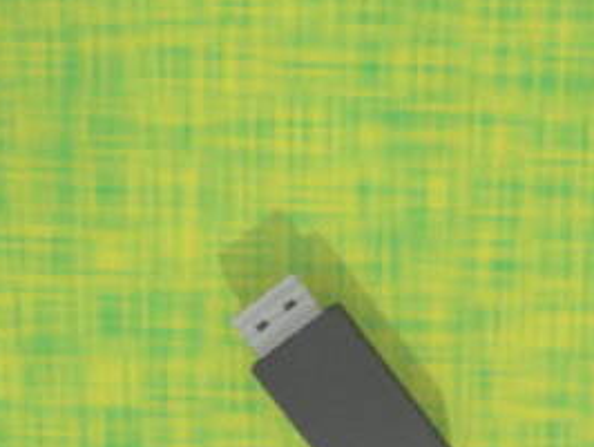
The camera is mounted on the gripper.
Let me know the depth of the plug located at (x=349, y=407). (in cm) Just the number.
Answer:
20.9
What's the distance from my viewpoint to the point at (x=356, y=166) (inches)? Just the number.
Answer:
8.4
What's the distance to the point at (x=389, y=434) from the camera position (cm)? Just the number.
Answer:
20.9
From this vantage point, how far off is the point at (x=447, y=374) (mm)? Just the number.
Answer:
214
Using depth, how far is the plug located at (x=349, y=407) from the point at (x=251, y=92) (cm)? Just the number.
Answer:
5.8
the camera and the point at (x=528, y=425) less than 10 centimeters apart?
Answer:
No
